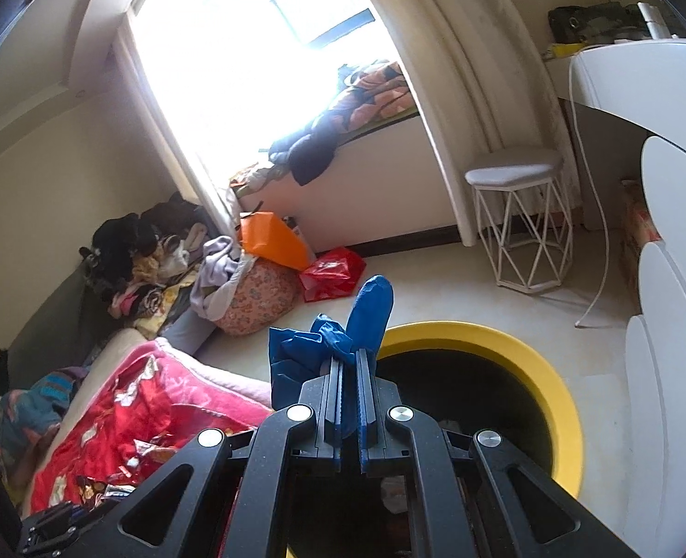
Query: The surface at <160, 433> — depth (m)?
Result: 0.330 meters.
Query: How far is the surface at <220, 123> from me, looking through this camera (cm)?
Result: 180.5 centimeters.
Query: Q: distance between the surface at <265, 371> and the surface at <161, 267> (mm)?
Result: 1012 millimeters.
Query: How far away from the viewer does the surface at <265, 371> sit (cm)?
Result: 123.6 centimeters.
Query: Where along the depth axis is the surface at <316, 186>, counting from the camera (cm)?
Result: 149.0 centimeters.
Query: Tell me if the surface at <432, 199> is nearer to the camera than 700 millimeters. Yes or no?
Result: No.
